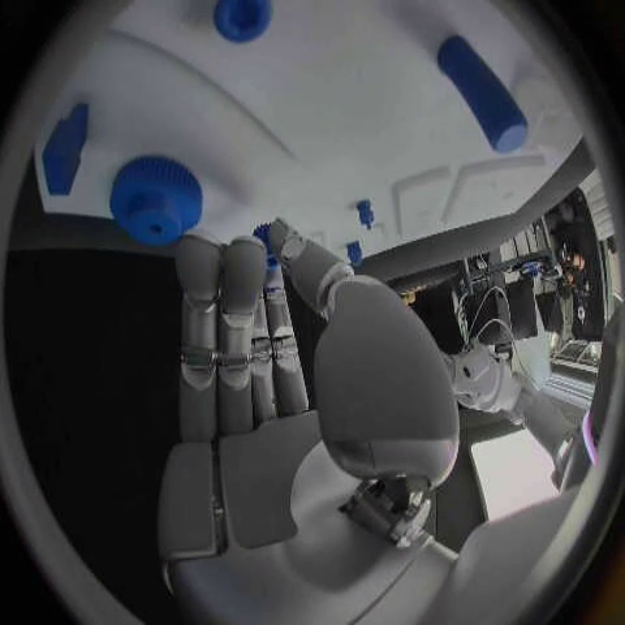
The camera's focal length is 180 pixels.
lens-to-surface at [313, 177] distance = 11 centimeters
closest between the surface at [344, 136] and the surface at [241, 210] = the surface at [344, 136]
the surface at [370, 237]-the surface at [369, 154] closer to camera = the surface at [369, 154]
shallower of the surface at [250, 206] and the surface at [343, 206] = the surface at [250, 206]
the surface at [241, 210] to the surface at [343, 206] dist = 9 centimeters
